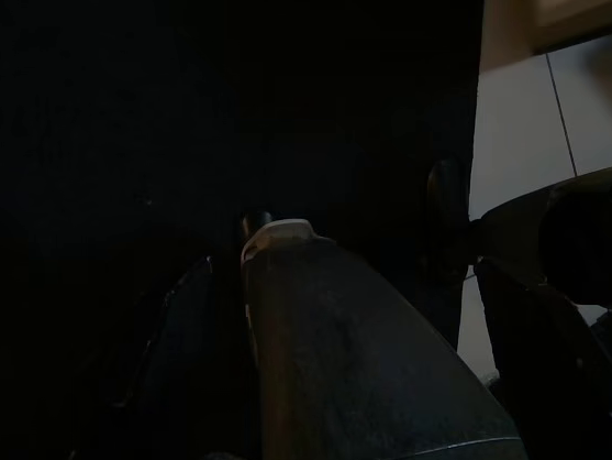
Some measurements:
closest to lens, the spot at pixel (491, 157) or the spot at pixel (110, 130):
the spot at pixel (110, 130)
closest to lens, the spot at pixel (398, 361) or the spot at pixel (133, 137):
the spot at pixel (398, 361)
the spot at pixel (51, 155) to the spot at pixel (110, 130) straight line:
0.076 metres
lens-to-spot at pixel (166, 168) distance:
0.563 metres
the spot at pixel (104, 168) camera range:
0.547 metres
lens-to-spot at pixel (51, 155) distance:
0.534 metres
